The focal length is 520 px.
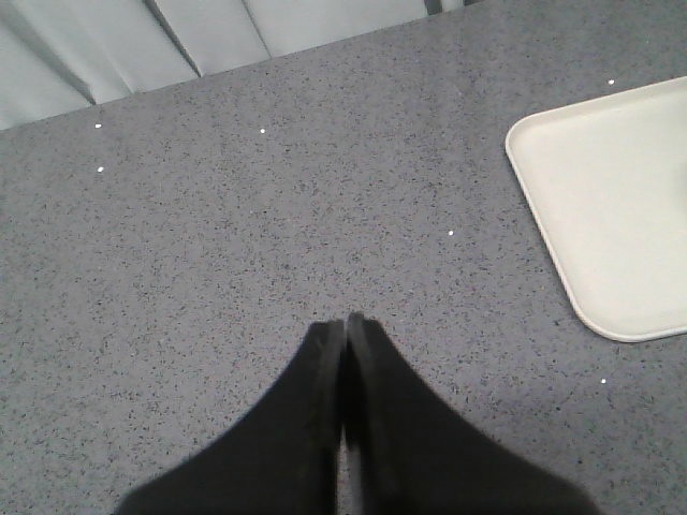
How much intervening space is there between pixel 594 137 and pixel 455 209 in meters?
0.136

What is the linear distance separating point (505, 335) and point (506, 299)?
1.12 inches

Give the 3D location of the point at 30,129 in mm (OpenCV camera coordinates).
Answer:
(-392, -131, 664)

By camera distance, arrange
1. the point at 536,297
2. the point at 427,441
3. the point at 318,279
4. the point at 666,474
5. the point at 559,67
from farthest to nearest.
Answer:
the point at 559,67 > the point at 318,279 > the point at 536,297 > the point at 666,474 > the point at 427,441

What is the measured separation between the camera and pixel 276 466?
0.215 ft

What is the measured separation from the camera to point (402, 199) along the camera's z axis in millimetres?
473

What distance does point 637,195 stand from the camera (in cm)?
41.8

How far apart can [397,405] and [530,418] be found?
303mm

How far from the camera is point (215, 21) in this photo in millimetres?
587

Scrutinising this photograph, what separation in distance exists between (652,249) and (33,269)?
1.809 feet

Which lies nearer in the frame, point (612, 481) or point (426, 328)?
point (612, 481)

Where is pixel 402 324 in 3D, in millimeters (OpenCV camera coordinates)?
(44, 70, 405)

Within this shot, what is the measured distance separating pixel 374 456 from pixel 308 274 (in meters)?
0.378

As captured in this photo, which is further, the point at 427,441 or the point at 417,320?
the point at 417,320

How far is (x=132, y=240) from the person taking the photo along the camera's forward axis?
518mm

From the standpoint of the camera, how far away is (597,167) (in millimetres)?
441

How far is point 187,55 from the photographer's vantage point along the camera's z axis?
0.620m

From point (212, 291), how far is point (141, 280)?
2.98 inches

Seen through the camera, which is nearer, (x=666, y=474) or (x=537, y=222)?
(x=666, y=474)

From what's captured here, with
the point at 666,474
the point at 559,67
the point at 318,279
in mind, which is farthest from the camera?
the point at 559,67

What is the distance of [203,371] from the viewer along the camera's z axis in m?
0.421

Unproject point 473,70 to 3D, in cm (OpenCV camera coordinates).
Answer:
(13.3, -16.8, 54.5)

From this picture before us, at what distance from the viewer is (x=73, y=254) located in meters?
0.525
